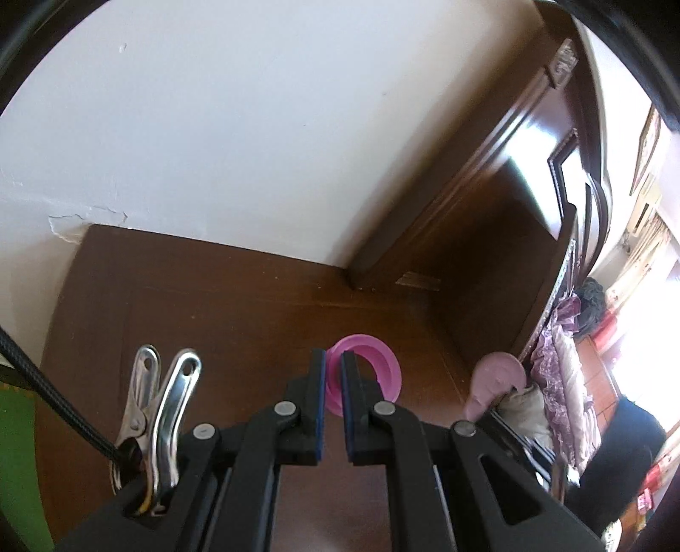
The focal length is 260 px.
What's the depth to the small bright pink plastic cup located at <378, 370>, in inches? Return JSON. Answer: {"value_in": 5.5}
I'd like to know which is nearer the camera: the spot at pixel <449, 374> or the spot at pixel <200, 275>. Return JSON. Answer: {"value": "spot at pixel <200, 275>"}
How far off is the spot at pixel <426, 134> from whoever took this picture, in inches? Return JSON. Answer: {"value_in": 8.4}
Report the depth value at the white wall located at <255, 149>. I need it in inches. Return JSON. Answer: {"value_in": 7.0}
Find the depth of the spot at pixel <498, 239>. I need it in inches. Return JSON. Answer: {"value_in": 12.5}
